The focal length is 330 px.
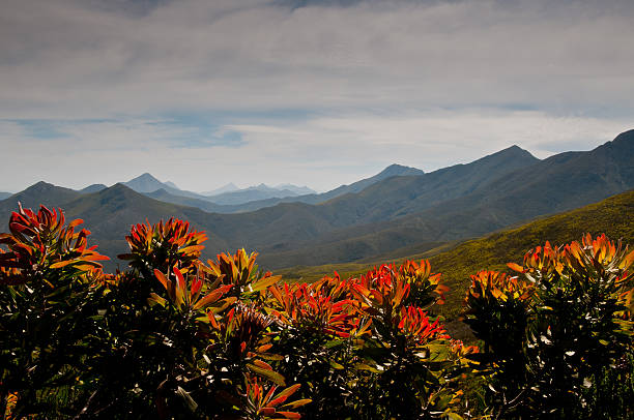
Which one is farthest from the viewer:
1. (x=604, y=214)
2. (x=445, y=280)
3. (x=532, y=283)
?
(x=604, y=214)

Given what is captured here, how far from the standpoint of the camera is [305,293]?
3.62 meters

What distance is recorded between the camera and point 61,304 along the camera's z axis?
9.84 ft

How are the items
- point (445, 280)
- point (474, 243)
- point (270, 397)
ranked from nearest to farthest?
point (270, 397)
point (445, 280)
point (474, 243)

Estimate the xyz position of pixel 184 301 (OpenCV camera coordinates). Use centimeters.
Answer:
(-104, 72, 256)

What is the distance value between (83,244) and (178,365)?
1.57 metres

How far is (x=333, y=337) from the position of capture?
327cm

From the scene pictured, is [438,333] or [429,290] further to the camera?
[429,290]

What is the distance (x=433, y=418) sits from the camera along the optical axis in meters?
3.14

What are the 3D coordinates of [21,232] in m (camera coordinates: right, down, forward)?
(-2.61, 0.20, 2.88)

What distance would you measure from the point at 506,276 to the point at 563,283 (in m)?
0.63

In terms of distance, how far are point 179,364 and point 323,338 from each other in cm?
132

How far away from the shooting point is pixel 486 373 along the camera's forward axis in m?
3.75

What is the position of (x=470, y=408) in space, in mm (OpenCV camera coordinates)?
(2244, 2893, 4766)

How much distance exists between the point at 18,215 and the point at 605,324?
19.0 ft

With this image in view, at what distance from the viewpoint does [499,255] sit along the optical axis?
186 feet

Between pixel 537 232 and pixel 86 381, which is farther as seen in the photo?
pixel 537 232

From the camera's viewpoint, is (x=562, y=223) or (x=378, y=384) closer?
(x=378, y=384)

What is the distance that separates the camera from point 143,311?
292cm

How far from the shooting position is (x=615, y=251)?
3.50 meters

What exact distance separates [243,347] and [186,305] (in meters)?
0.55

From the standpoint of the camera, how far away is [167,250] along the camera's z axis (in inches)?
130

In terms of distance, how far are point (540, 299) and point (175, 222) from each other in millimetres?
4292
